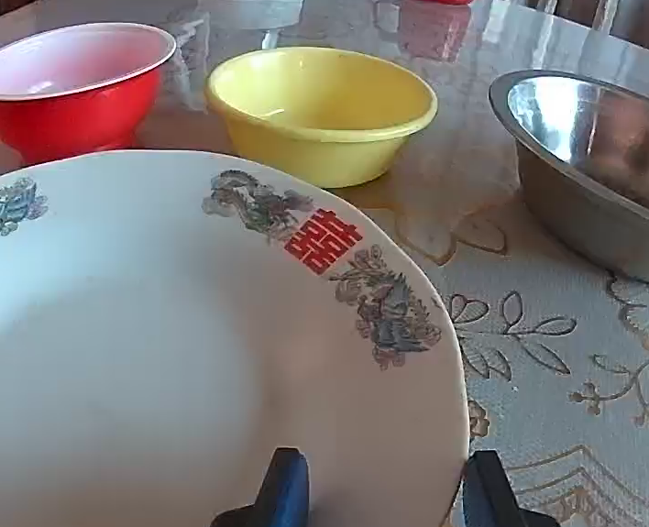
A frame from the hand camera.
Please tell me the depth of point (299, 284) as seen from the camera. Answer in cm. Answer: 18.5 centimetres.
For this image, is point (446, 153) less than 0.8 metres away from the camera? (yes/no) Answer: Yes.
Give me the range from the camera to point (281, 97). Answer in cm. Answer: 31.8 centimetres.
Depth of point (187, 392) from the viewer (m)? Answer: 0.168 metres.
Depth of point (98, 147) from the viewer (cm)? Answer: 26.7 centimetres.
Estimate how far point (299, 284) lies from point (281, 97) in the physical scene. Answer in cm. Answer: 17.0 centimetres.
